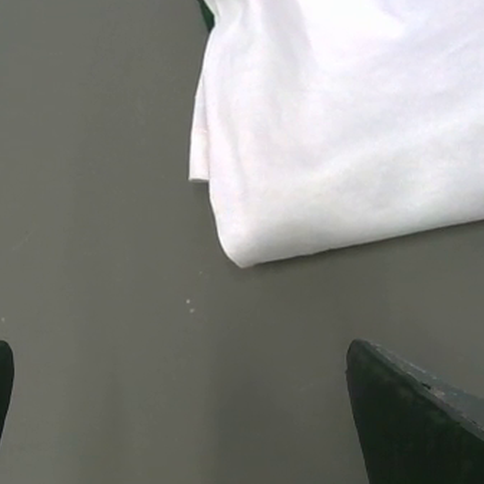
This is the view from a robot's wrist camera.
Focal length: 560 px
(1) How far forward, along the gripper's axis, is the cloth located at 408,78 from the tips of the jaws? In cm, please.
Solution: 12.6 cm
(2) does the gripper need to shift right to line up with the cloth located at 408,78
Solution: Yes
